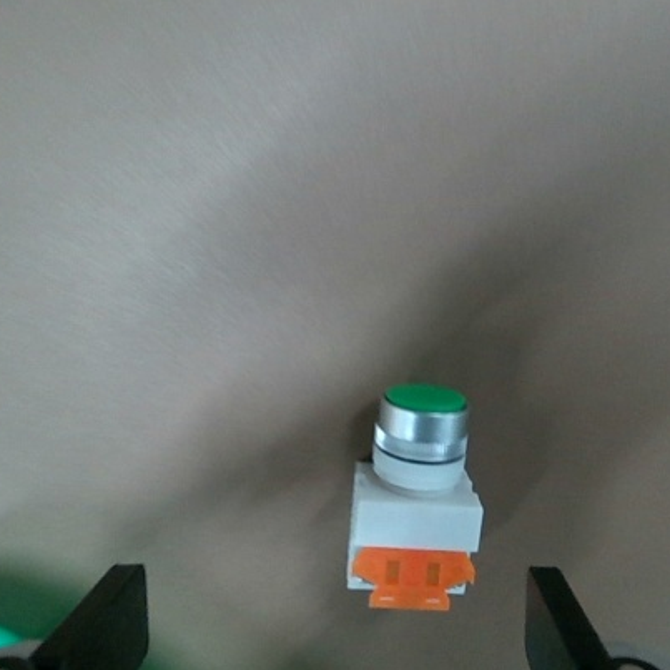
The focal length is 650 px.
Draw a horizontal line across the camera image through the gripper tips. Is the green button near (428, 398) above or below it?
above
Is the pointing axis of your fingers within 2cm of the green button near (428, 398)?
no
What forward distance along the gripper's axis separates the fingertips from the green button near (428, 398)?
roughly 3.1cm
